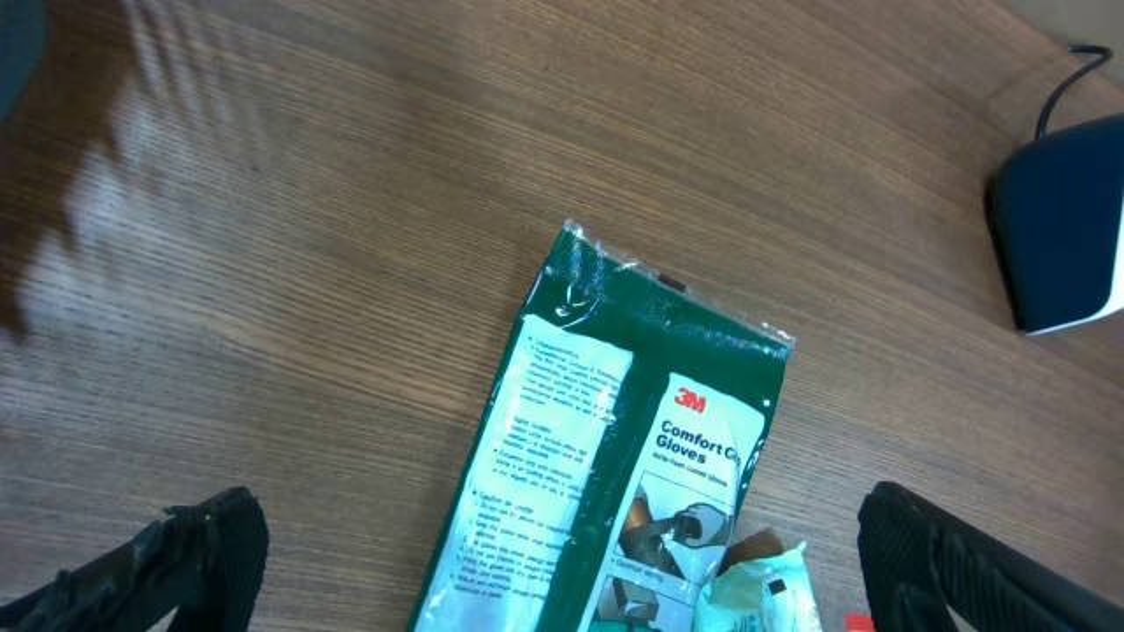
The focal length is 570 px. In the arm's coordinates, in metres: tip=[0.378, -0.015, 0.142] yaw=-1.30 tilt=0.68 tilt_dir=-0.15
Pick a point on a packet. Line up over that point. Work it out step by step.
Packet: at (622, 432)
Spot straight below the gripper: (443, 450)
Gap right in the image ≈ 0.076 m
Gap up in the image ≈ 0.007 m
Image right, in the arm's axes = (cos(yaw), sin(yaw)) = (cos(-1.30), sin(-1.30)) = (0.267, -0.964)
Image up, in the arm's axes = (-sin(yaw), cos(yaw)) = (0.964, 0.267)
Move = gap right × image right + gap up × image up = 0.076 × (0.267, -0.964) + 0.007 × (0.964, 0.267) = (0.027, -0.071) m
New position = tip + move = (0.378, -0.015) + (0.027, -0.071) = (0.405, -0.086) m
Length of the move = √(0.027² + (-0.071)²) = 0.076 m
Lined up before the move (within 0.02 m)? 0.076 ≥ 0.02, so no
